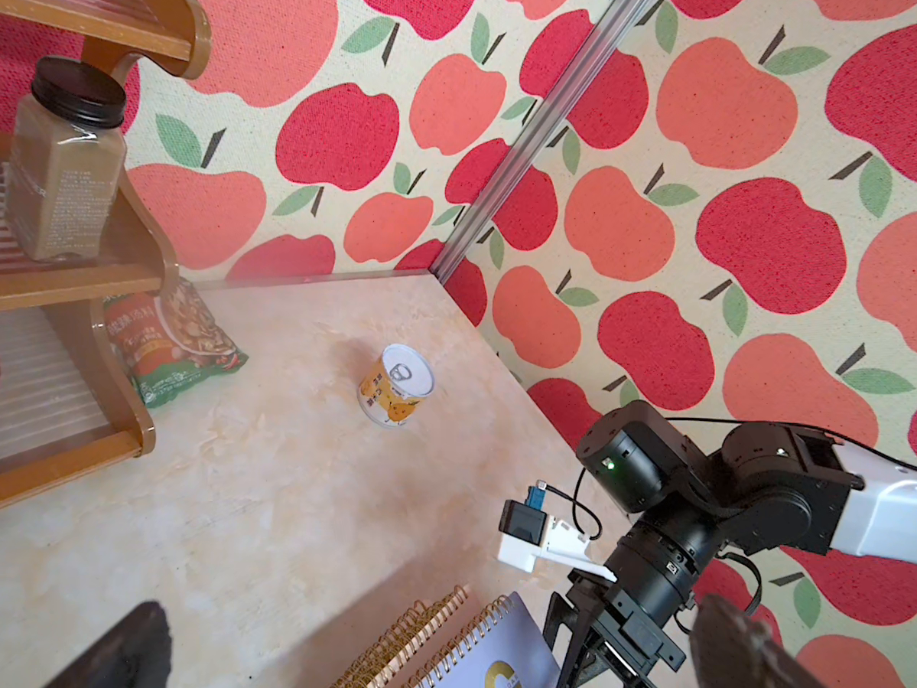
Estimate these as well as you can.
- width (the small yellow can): 6.6 centimeters
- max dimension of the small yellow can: 9.3 centimeters
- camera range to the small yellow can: 58.6 centimeters
